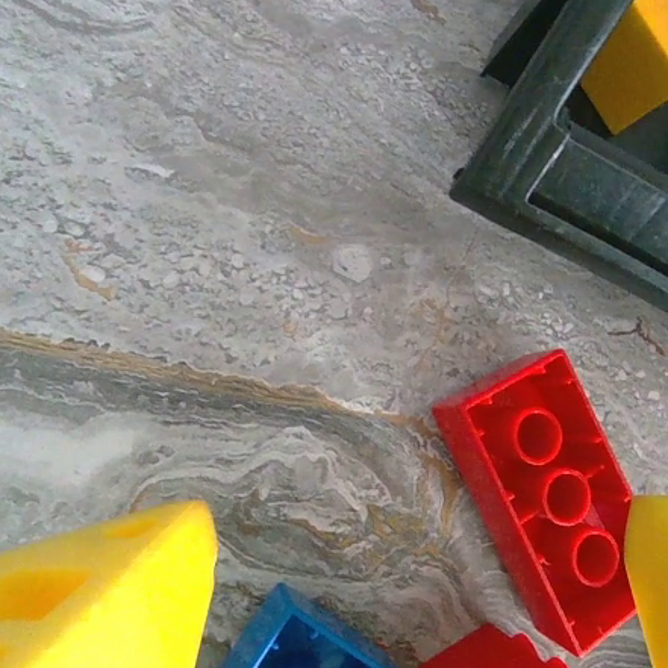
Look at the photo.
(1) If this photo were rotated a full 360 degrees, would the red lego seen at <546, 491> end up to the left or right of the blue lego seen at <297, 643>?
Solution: Right.
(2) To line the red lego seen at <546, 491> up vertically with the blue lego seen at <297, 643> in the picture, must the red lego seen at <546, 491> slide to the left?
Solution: Yes.
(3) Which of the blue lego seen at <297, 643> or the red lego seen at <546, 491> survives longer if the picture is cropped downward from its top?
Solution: The blue lego.
